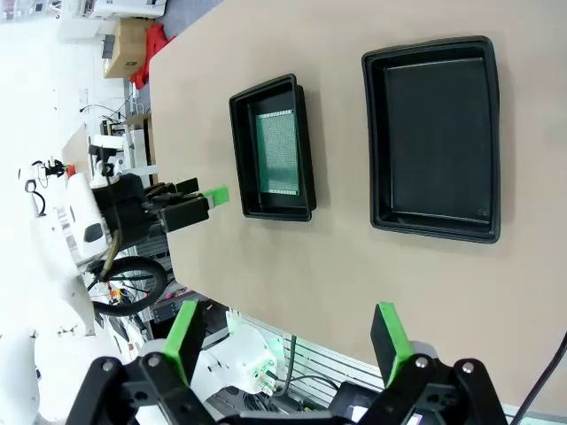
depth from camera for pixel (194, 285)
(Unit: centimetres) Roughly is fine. about 73 centimetres
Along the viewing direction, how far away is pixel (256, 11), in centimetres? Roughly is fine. about 42 centimetres
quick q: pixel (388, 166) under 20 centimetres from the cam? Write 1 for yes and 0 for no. 0
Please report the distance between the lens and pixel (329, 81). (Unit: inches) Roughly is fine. about 14 inches
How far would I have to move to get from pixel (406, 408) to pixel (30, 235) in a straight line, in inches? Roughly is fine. about 15 inches
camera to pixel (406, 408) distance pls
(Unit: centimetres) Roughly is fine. about 7 centimetres
